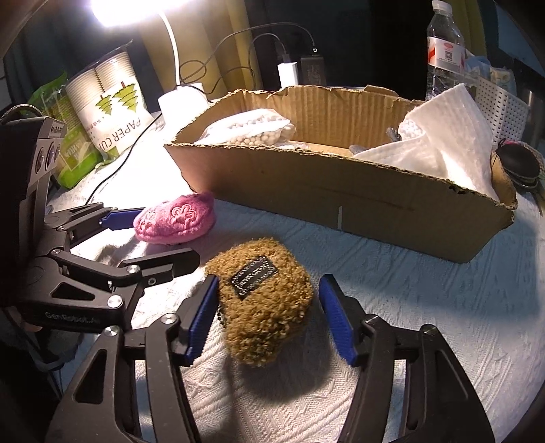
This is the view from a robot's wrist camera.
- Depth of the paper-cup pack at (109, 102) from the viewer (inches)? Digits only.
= 10.2
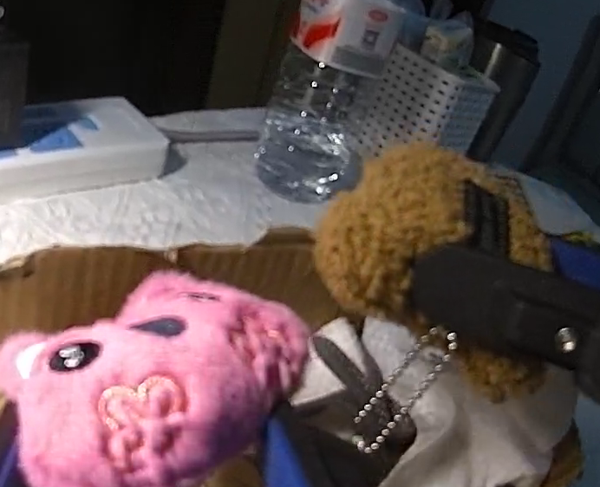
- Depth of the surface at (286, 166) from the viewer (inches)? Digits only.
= 14.6
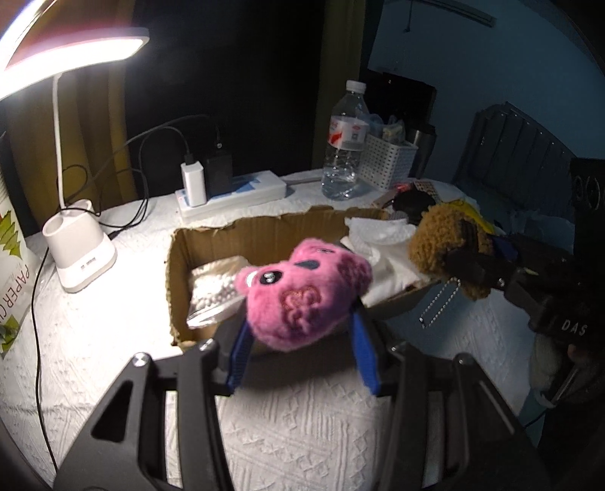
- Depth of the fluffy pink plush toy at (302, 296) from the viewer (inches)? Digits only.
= 3.8
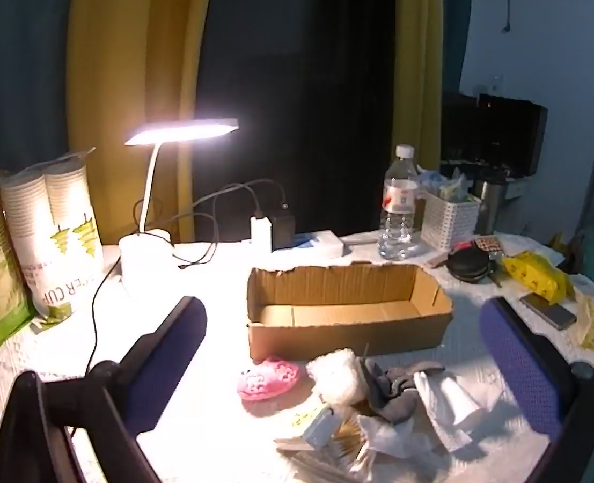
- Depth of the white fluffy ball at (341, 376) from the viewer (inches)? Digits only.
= 11.9
